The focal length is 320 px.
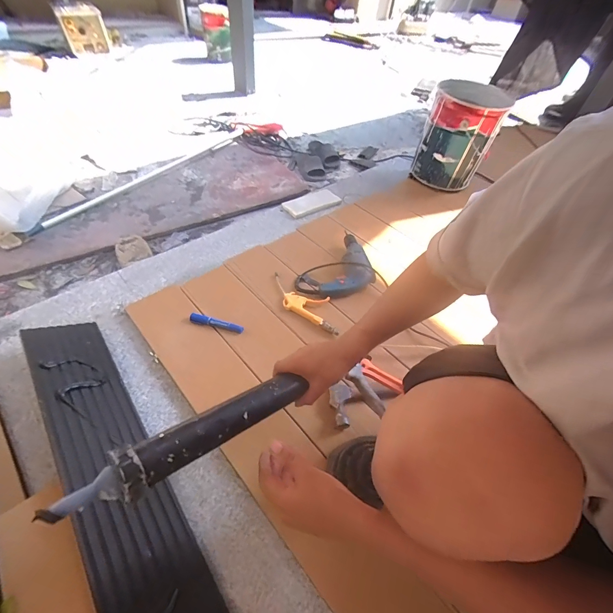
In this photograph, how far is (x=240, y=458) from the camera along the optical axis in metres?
0.649

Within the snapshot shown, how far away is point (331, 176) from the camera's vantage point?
153.3cm

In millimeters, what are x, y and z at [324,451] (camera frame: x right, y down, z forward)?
(37, 299, 654)

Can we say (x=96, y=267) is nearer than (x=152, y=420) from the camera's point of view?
No

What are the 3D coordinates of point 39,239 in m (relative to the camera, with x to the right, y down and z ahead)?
(-0.915, -0.229, 1.083)

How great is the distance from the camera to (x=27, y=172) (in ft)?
4.270

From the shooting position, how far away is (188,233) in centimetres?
119.8

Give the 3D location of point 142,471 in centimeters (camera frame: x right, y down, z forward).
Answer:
(-18.6, 18.8, 35.9)

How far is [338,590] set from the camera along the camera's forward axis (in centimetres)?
53.2

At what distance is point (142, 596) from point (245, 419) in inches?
11.98

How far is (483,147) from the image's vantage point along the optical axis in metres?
1.205

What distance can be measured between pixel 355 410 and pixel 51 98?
212.7 centimetres

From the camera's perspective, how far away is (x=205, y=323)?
0.820 meters

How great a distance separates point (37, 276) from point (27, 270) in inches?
1.53

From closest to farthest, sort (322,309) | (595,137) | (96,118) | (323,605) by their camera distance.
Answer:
1. (595,137)
2. (323,605)
3. (322,309)
4. (96,118)

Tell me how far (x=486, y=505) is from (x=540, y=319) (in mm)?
135

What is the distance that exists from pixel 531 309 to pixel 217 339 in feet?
2.319

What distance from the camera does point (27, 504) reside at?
0.540m

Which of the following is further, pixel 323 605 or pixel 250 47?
pixel 250 47

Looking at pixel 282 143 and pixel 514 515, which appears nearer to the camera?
pixel 514 515

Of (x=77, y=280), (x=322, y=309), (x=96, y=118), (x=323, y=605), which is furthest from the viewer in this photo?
(x=96, y=118)

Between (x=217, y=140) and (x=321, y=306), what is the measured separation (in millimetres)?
1283

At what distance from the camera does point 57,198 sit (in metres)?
1.183
